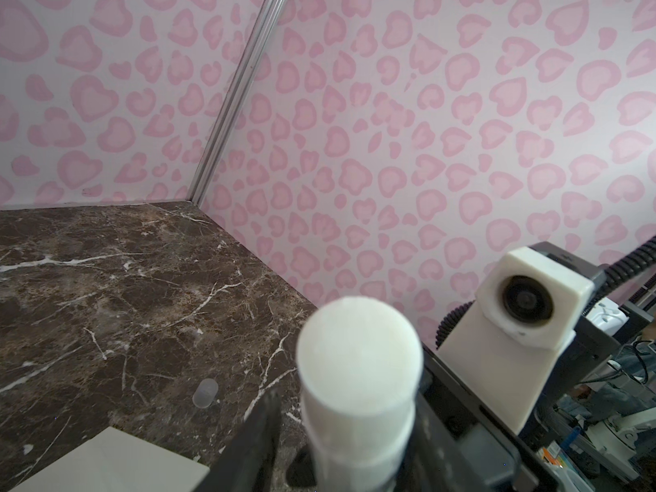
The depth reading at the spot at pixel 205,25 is 0.59 metres.
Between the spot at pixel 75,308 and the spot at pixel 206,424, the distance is 0.23 metres.
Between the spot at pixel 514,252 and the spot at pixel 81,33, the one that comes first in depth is the spot at pixel 514,252.
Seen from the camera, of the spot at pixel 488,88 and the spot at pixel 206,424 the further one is the spot at pixel 488,88.
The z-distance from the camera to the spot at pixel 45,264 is 0.42 metres.
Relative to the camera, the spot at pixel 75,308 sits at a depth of 0.39 metres.
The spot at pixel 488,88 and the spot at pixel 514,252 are 0.63 metres apart.
